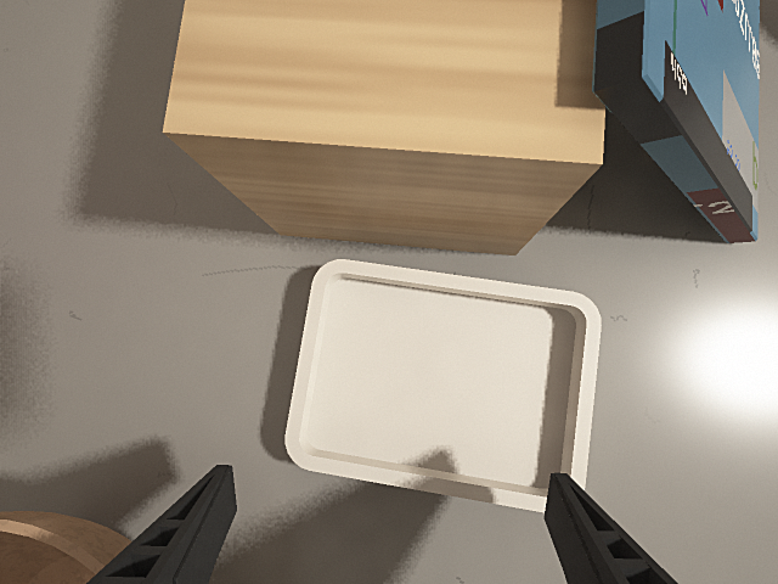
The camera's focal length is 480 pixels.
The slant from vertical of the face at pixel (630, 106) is 0°.
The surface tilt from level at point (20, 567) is 50°.
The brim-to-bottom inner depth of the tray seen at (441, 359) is 0.8 cm.
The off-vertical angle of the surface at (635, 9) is 49°.
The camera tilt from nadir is 8°.
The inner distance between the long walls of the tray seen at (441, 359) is 4.6 cm.
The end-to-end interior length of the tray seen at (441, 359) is 6.6 cm.
